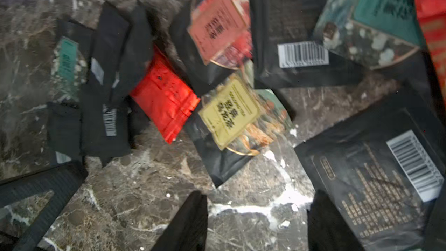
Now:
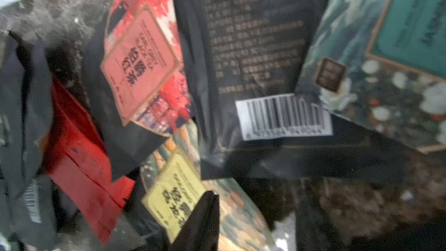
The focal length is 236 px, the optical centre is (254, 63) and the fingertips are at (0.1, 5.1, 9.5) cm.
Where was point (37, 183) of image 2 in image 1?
[117, 107]
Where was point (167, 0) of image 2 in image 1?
out of view
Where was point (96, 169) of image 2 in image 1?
[173, 90]
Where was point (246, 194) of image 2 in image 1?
[275, 102]
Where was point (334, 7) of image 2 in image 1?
out of view
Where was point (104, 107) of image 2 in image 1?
[186, 53]
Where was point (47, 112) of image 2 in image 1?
[149, 52]
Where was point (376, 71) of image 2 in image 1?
[352, 28]
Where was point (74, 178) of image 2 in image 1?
[155, 97]
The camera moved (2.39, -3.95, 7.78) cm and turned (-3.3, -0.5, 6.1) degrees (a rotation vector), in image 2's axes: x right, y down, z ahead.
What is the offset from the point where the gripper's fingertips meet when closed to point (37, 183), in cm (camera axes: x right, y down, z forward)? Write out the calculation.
Same point in image 1: (117, 107)
Lens distortion: small
With the camera's turn undone = (117, 107) rotated by (3.3, 0.5, -6.1) degrees = (126, 107)
Parallax in x = 126 - 37 = 89 px
Pixels from centre = 126 - 254 = -128 px
Depth = (focal length * move right - pixels from centre * move ahead) / parallax = (236 * 2.39 - (-128) * 7.78) / 89 = (564.04 - (-995.84)) / 89 = 1559.88 / 89 = 17.5 cm
Right of the camera ~ -16.2 cm
Down from the camera ~ 8.3 cm
Offset = (right, down, depth) - fingertips = (-16.2, 8.3, 17.5) - (0.1, 5.1, 9.5) = (-16.3, 3.2, 8.0) cm
Between the fingers? no
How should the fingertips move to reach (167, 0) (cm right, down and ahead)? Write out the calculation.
Same point in image 1: out of view, so can't triangulate
Depth ~ 11.4 cm
Right of the camera = (x - centre x) * depth / focal length = (167 - 254) * 11.4 / 236 = -4.2 cm
Down from the camera = (y - centre y) * depth / focal length = (0 - 63) * 11.4 / 236 = -3.0 cm
Offset = (right, down, depth) - fingertips = (-4.2, -3.0, 11.4) - (0.1, 5.1, 9.5) = (-4.3, -8.1, 1.9) cm
Between the fingers? no
